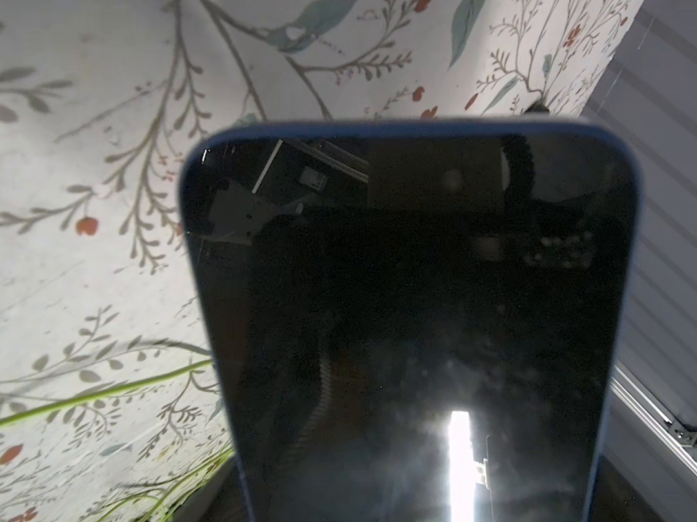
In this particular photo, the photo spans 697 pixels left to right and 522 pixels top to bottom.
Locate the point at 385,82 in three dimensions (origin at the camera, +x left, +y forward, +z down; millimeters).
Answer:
(-14, 154, -61)

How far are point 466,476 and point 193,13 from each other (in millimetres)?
104

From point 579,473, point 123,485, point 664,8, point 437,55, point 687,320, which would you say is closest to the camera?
point 579,473

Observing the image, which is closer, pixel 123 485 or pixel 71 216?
pixel 71 216

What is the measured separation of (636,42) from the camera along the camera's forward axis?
362 millimetres

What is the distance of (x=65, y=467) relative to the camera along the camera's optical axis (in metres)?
0.206

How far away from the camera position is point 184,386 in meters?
0.230

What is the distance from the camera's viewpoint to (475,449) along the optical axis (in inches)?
3.17

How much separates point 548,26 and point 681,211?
0.353 m

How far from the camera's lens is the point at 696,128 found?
14.33 inches

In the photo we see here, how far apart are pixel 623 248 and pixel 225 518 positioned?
8.4 cm

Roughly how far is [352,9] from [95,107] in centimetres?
6.8

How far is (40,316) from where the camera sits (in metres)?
0.131

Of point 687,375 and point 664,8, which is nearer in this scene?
point 664,8

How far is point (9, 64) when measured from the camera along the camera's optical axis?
81mm

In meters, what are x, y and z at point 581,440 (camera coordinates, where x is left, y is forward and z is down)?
(-0.042, 0.074, 0.030)

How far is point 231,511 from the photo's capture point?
9.3 cm

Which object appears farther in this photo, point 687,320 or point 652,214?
point 687,320

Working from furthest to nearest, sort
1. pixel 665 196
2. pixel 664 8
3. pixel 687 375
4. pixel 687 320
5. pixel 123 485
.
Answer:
pixel 687 375, pixel 687 320, pixel 665 196, pixel 664 8, pixel 123 485

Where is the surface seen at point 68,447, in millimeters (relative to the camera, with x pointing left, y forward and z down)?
(108, 195, 68)

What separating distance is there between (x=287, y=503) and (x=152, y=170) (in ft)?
0.266

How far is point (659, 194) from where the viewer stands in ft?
1.462

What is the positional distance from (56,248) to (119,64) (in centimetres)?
4.8
